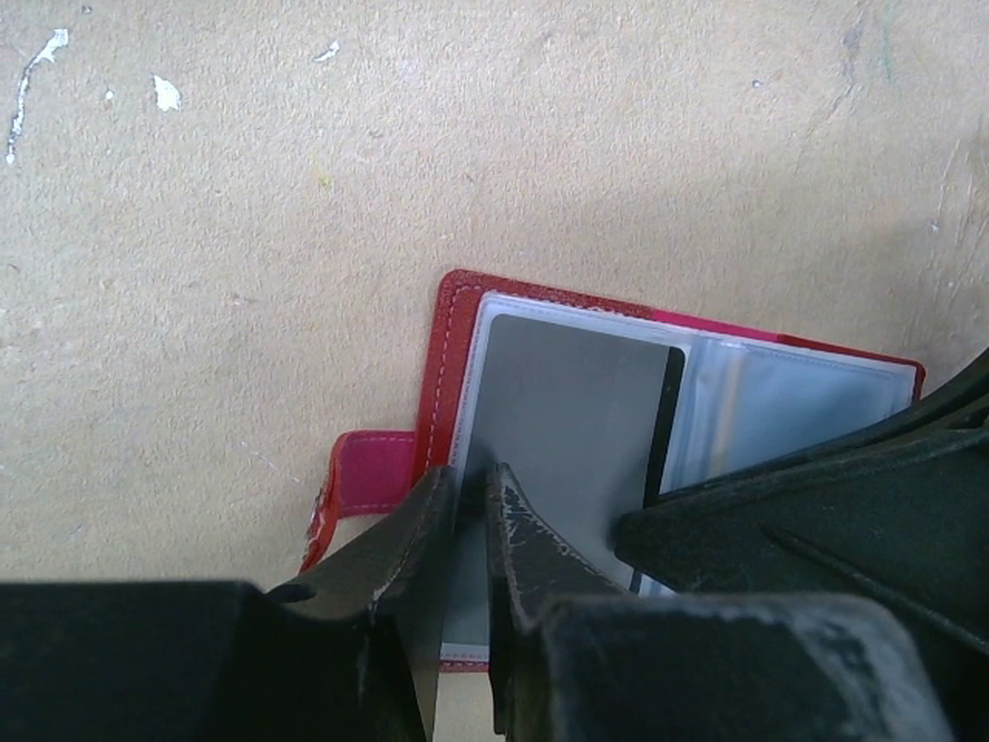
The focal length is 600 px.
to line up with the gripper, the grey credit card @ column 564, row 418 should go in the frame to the left.
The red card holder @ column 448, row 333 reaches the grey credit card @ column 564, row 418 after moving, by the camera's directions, 3.0 cm to the right, 2.2 cm down and 0.7 cm forward.
